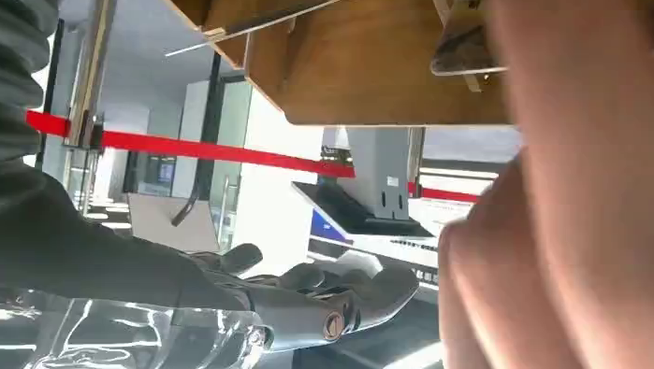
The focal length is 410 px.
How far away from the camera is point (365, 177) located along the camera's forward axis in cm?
130.6

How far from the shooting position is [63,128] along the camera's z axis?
96.1cm

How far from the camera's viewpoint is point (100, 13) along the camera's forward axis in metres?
0.965

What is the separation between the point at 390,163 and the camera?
1.328 metres

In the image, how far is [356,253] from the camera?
8.249 meters

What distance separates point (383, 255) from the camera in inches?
313.68
